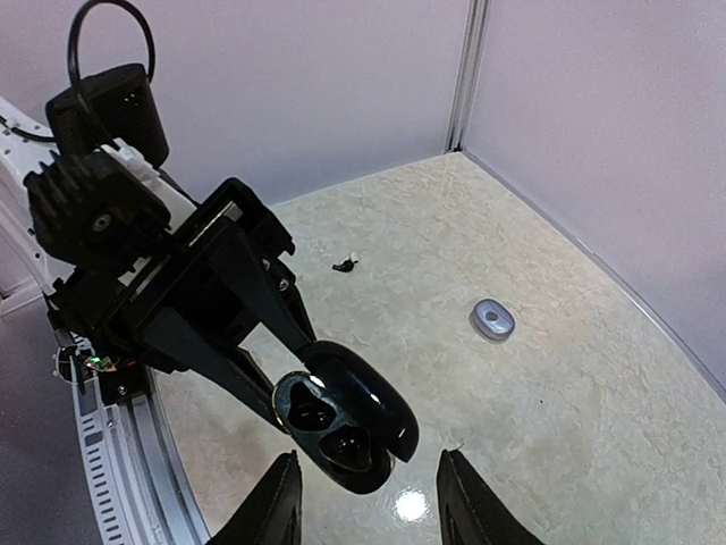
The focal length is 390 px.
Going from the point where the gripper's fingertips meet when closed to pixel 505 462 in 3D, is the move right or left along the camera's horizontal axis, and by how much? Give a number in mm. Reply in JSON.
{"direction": "right", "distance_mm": 160}

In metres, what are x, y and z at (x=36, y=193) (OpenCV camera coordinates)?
(-0.099, -0.023, 0.086)

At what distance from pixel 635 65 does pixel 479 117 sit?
0.385 metres

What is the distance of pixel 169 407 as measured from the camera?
16.14 inches

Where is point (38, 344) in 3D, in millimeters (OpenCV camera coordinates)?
(-502, 113, 439)

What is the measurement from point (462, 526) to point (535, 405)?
431mm

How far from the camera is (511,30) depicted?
1.984 feet

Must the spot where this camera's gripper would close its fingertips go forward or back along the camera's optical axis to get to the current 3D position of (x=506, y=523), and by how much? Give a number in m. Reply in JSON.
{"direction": "back", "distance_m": 0.035}

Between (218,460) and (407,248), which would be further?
(407,248)

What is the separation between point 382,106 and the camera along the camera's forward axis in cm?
70.9

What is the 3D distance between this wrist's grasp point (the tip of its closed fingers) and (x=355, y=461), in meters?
0.029

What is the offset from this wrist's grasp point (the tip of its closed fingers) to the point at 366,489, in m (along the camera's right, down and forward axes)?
(0.000, 0.023, 0.026)

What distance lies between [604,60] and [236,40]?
0.575 metres

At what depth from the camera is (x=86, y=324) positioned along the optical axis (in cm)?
36.5

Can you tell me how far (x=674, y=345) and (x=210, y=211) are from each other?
690 mm

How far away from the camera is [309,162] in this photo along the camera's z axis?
0.714 metres

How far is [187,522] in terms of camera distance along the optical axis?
1.052 ft

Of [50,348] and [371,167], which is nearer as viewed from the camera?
[50,348]

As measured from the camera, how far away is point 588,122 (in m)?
0.554

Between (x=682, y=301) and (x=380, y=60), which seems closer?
(x=682, y=301)

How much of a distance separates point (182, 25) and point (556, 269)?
2.269ft

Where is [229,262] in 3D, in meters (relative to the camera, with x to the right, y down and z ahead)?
(-0.057, -0.003, 0.156)

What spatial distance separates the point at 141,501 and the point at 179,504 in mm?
48

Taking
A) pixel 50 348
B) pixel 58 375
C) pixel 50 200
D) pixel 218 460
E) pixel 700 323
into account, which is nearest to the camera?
pixel 50 200

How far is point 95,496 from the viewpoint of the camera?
0.318 m

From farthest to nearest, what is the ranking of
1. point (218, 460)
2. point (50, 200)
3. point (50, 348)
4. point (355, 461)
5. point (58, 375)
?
point (50, 348), point (58, 375), point (218, 460), point (355, 461), point (50, 200)

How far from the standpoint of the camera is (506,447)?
0.398m
